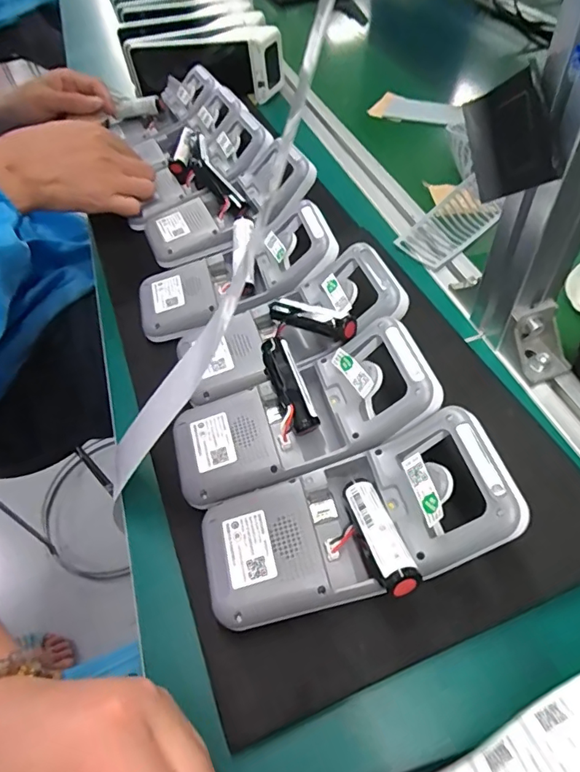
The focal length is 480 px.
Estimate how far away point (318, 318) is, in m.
0.336
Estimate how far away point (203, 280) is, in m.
0.390
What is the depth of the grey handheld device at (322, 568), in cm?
26.8
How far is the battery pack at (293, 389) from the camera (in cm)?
32.0
